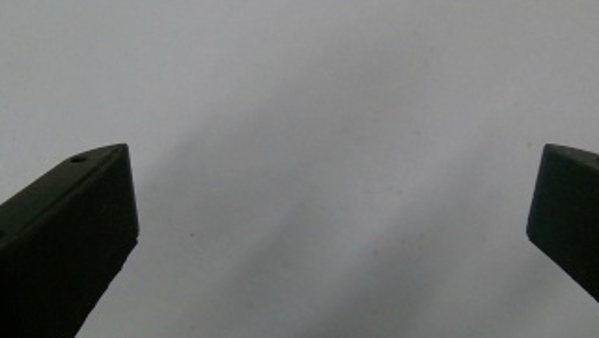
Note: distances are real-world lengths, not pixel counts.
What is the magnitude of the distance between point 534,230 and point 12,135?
17.5 cm

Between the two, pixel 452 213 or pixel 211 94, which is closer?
pixel 452 213

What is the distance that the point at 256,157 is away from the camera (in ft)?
0.46

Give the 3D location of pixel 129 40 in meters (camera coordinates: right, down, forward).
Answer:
(-0.068, -0.052, 0.160)

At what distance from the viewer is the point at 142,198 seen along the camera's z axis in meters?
0.14

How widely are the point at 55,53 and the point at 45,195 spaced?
121 millimetres

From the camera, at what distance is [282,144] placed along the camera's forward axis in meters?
0.14

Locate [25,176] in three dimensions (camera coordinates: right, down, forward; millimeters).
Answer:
(-99, 3, 146)

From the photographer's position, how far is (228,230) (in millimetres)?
134

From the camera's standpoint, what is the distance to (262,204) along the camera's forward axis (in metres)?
0.14

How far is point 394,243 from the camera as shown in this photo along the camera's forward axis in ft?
0.42

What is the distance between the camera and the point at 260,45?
6.08 inches

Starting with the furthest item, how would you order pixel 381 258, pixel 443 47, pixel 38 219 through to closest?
pixel 443 47 > pixel 381 258 > pixel 38 219

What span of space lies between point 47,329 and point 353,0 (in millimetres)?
144

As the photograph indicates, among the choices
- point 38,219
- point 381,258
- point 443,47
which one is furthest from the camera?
point 443,47

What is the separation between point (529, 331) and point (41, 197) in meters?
0.13

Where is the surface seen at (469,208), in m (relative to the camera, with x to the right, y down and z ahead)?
(0.054, 0.012, 0.129)

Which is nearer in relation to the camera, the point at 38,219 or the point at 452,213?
the point at 38,219

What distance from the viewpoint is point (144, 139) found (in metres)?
0.15

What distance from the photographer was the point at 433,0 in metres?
0.15

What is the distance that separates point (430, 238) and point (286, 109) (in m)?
0.07

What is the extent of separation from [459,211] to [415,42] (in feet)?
0.21
